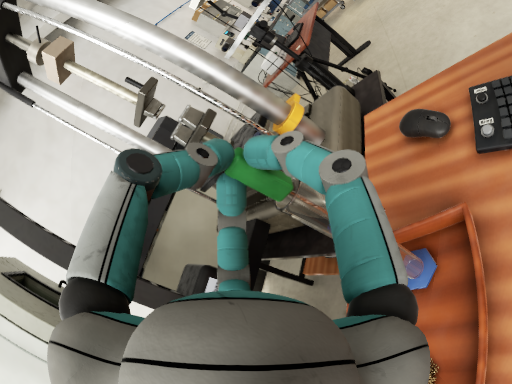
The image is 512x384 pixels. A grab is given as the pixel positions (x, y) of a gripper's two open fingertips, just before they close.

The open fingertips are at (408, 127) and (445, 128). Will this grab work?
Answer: No

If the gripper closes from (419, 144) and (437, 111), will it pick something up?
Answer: Yes

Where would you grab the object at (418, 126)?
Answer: [[419, 146], [433, 109]]

